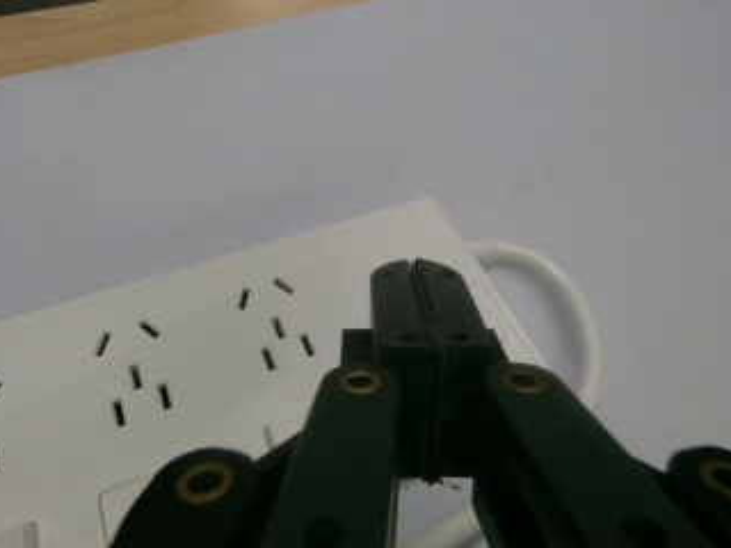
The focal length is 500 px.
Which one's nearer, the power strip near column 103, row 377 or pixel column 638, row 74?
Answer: power strip near column 103, row 377
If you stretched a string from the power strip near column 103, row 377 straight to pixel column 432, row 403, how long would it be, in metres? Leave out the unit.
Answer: 0.108
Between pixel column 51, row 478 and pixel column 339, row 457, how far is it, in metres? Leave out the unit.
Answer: 0.109
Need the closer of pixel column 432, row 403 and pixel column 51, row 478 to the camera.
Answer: pixel column 432, row 403
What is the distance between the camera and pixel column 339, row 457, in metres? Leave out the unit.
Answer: 0.058
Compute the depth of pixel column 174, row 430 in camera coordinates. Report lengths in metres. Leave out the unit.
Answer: 0.137
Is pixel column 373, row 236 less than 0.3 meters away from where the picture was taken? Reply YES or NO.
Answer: YES
